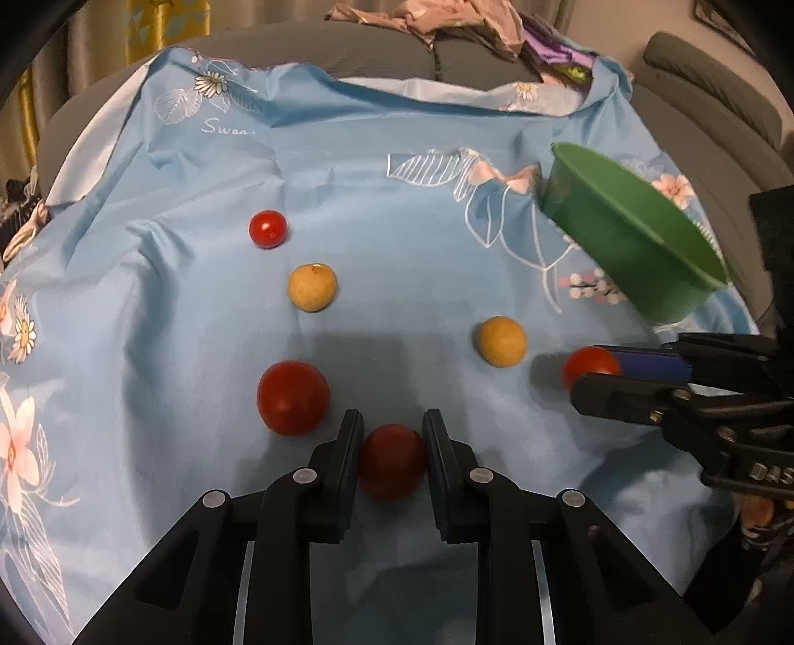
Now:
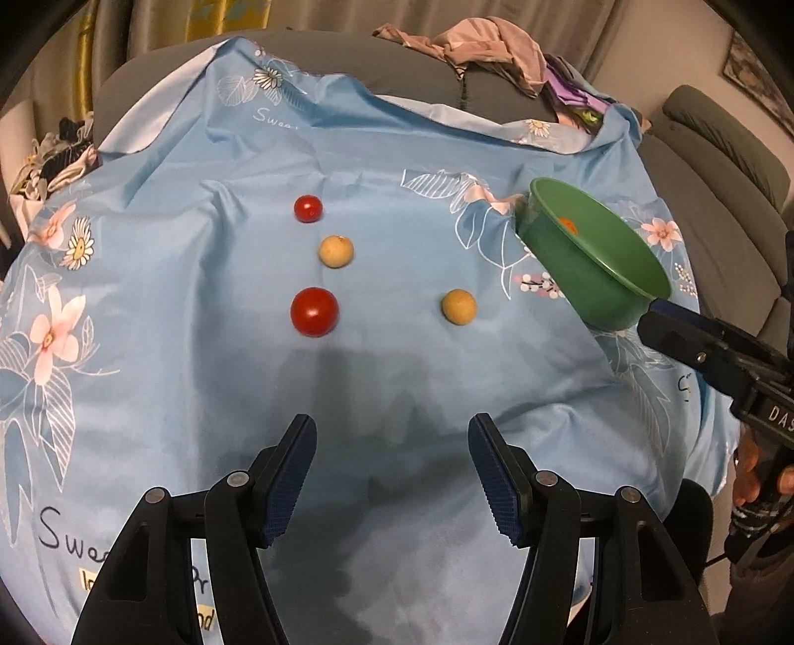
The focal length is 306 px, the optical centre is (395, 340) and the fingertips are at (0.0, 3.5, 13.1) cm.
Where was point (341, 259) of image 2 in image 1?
[320, 299]
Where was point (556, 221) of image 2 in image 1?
[602, 197]
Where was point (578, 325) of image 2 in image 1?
[650, 335]
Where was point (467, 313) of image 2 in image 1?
[518, 351]
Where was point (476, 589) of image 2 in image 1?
out of view
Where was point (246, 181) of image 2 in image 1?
[184, 210]
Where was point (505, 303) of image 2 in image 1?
[556, 320]
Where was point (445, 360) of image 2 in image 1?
[498, 426]
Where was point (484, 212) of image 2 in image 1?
[501, 194]
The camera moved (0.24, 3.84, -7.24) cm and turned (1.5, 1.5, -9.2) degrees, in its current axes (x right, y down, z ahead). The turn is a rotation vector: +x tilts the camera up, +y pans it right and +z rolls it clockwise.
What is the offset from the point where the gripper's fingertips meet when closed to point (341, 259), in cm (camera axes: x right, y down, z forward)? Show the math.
Same point in image 1: (320, 299)
Lens distortion: small
Corrected for the turn = (320, 299) rotated by (-1.5, -1.5, 9.2) degrees = (319, 295)
Shift in y = 295 − 259 = 36 px
Pixels from centre = 295 − 340 = -45 px
Depth = (focal length × move down − pixels from centre × move ahead) / shift = (306 × 3.84 − (-45) × (-7.24)) / 36 = (1175.04 − 325.8) / 36 = 849.24 / 36 = 23.6 cm
Right of the camera ≈ -4.4 cm
Down from the camera ≈ -6.4 cm
Offset = (right, down, depth) − fingertips = (-4.4, -6.4, 23.6) − (0.0, 3.5, 13.1) = (-4.4, -9.9, 10.5) cm
Between the fingers? no
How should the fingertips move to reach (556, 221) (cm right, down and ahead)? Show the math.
Same point in image 1: (602, 197)
Lens distortion: too large to triangulate
Estimated depth ≈ 22.5 cm
Right of the camera ≈ 14.0 cm
Down from the camera ≈ -10.4 cm
Offset = (right, down, depth) − fingertips = (14.0, -10.4, 22.5) − (0.0, 3.5, 13.1) = (14.0, -13.9, 9.4) cm
Between the fingers? no
